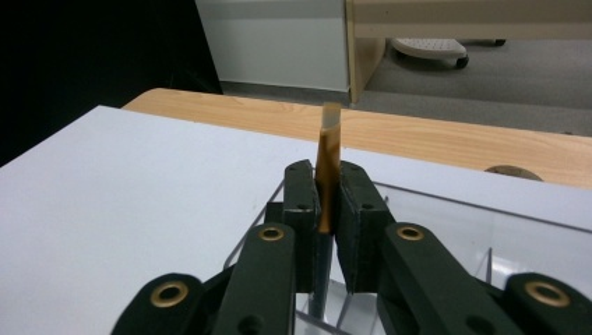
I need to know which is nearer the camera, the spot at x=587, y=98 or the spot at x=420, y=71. The spot at x=587, y=98.
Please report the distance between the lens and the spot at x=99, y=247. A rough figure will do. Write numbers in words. Twenty-six centimetres.
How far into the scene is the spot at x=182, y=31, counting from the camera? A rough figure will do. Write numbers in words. One hundred twenty-four centimetres.
